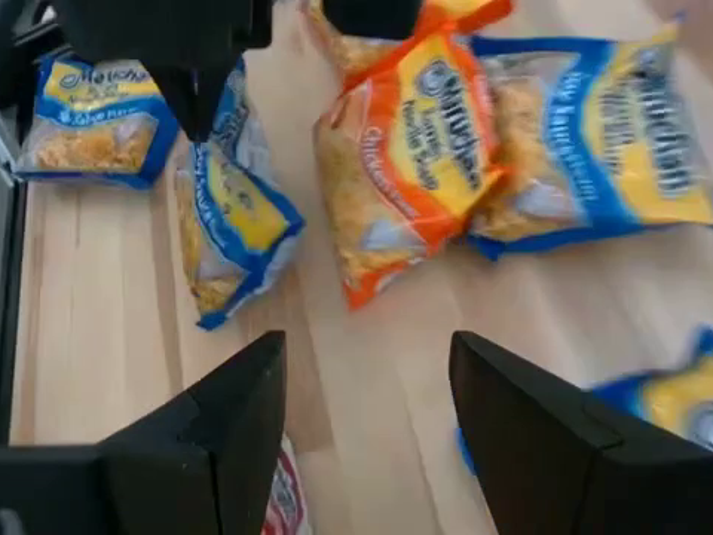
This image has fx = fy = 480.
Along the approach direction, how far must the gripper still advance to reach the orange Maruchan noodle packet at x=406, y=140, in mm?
189 millimetres

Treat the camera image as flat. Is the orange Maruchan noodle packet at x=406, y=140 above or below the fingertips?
above

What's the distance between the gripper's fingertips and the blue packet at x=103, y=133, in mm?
345 millimetres

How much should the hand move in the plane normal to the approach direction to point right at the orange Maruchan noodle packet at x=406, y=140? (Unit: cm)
right 3.5 centimetres, up 2.9 centimetres

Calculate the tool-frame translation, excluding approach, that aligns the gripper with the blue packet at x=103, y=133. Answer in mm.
left 185 millimetres, up 26 millimetres

